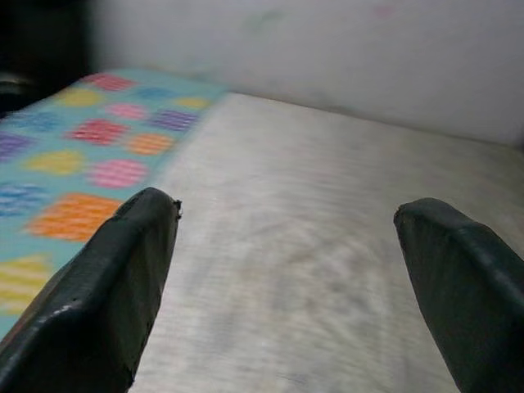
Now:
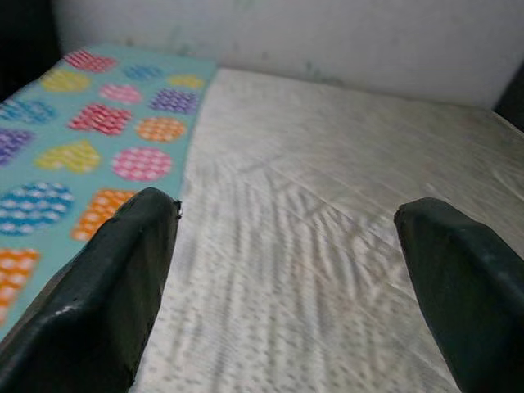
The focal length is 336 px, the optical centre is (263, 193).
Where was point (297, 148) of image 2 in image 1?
[277, 170]
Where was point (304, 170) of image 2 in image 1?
[276, 191]
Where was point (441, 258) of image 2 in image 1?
on the gripper
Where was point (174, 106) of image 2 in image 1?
[171, 125]
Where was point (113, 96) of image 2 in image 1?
[117, 112]
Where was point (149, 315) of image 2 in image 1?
on the gripper
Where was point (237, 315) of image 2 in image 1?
hidden
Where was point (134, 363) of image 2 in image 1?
on the gripper
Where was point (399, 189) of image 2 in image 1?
[373, 218]
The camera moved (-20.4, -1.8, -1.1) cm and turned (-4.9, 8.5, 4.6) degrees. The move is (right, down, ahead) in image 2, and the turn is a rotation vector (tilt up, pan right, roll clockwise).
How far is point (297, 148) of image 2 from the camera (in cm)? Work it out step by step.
Match in image 1: (277, 170)
Lens distortion: small
Without the rotation = (277, 170) rotated by (4.9, -8.5, -4.6) degrees = (224, 142)
Parallax in x = 224 - 297 = -73 px
Pixels from centre = 224 - 263 = -39 px
Depth = (focal length × move right - pixels from centre × move ahead) / parallax = (336 × (-20.4) - (-39) × (-1.1)) / (-73) = (-6854.4 - 42.9) / (-73) = -6897.3 / (-73) = 94.5 cm
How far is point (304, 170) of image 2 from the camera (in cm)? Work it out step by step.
Match in image 1: (276, 191)
Lens distortion: small
Without the rotation = (276, 191) rotated by (4.9, -8.5, -4.6) degrees = (225, 163)
Parallax in x = 225 - 304 = -79 px
Pixels from centre = 225 - 263 = -38 px
Depth = (focal length × move right - pixels from centre × move ahead) / parallax = (336 × (-20.4) - (-38) × (-1.1)) / (-79) = (-6854.4 - 41.8) / (-79) = -6896.2 / (-79) = 87.3 cm
